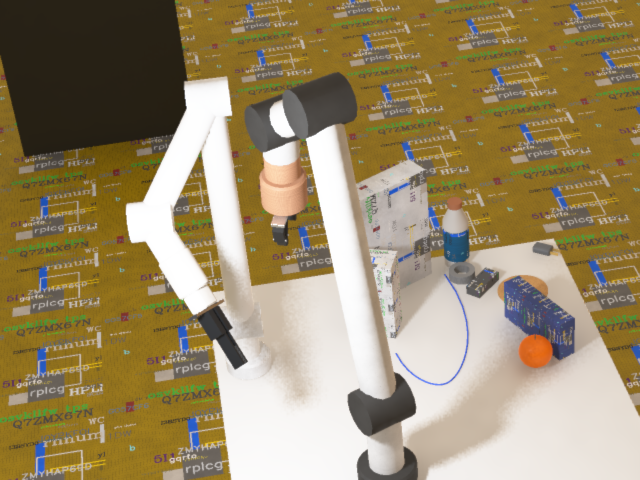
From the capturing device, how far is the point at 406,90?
16.589 feet

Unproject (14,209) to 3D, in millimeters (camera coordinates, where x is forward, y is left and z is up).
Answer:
(4666, 955, 95)

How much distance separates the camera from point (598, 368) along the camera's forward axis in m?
2.83

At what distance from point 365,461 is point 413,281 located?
57.0 cm

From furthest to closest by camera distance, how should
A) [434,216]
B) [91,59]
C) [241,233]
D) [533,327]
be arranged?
1. [91,59]
2. [434,216]
3. [533,327]
4. [241,233]

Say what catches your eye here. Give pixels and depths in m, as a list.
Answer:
- bottle (455, 233): 3.077 m
- box (482, 282): 3.049 m

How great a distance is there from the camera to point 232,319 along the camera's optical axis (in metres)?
2.83

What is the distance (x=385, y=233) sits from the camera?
2.99 meters

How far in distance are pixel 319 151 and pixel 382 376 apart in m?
0.41

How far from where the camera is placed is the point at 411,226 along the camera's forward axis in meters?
3.02

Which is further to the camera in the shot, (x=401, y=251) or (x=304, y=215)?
(x=304, y=215)

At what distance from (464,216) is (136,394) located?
3.965ft

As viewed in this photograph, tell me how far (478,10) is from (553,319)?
2.85 meters

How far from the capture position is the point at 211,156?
2.60 meters

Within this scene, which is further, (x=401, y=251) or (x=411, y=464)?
(x=401, y=251)

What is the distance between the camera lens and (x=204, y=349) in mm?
4012

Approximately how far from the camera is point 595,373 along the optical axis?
2821mm

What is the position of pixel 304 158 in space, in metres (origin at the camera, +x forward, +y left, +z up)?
(4.759, 0.049, 0.260)
